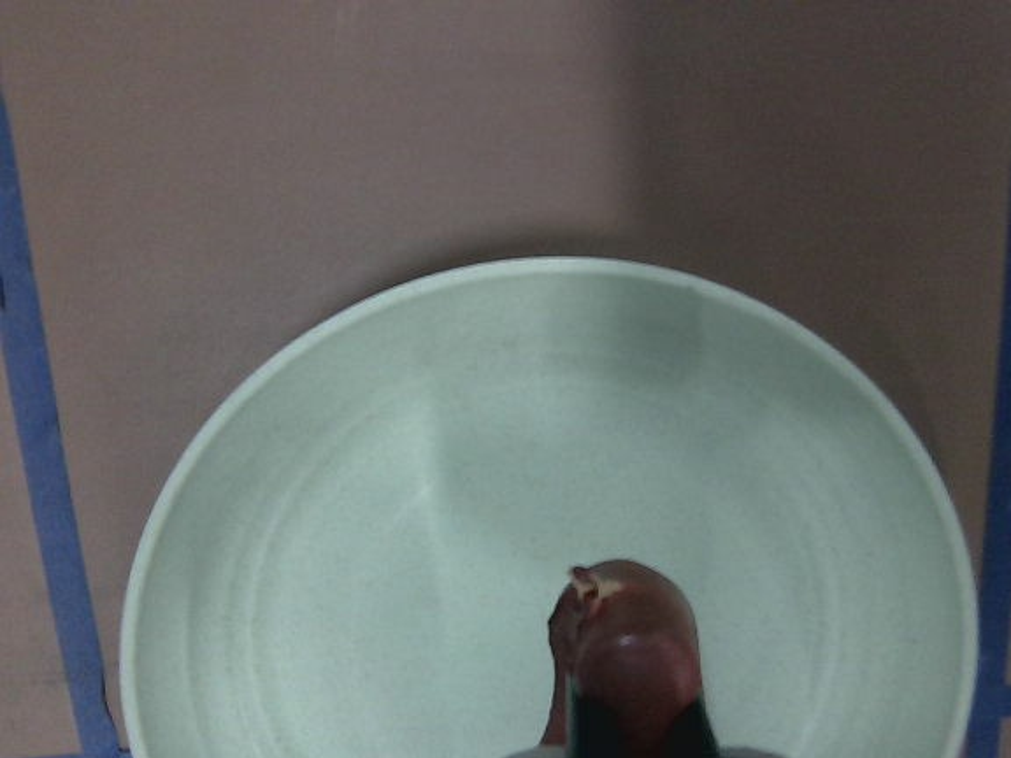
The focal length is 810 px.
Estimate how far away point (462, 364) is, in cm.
19.2
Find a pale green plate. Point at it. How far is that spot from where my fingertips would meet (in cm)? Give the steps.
Where the fingertips would meet: at (629, 715), depth ≈ 16.0 cm
Pale green plate: at (364, 534), depth ≈ 20.2 cm
Ahead = object depth − fingertip depth = 20.2 − 16.0 = 4.2 cm
Right of the fingertips ≈ -6.3 cm
Down from the fingertips ≈ -3.0 cm
Total distance = √(ahead² + right² + down²) = √(4.2² + (-6.3)² + (-3.0)²) = 8.1 cm
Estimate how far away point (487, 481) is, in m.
0.202
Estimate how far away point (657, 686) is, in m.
0.143
